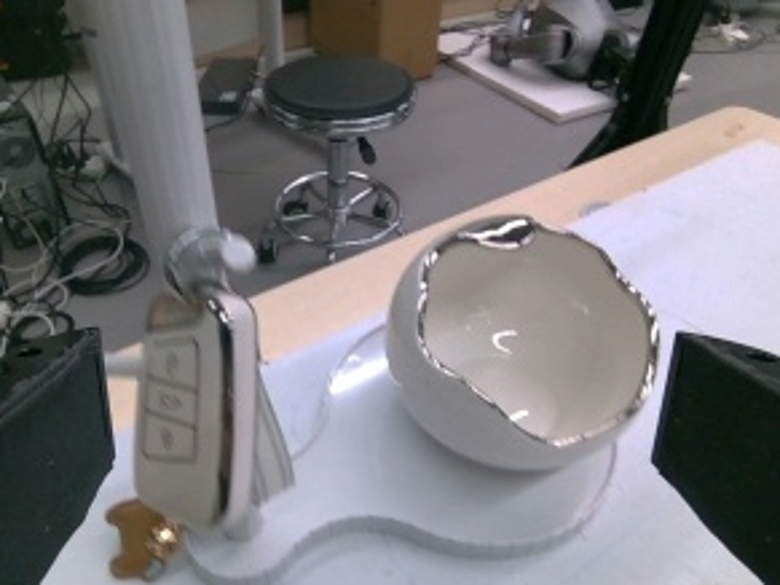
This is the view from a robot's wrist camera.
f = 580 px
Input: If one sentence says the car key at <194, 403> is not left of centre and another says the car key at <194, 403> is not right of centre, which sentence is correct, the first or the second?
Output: The second.
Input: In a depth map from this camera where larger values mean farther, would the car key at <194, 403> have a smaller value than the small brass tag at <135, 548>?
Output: Yes.
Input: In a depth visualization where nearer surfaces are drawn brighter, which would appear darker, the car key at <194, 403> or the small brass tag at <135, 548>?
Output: The small brass tag.
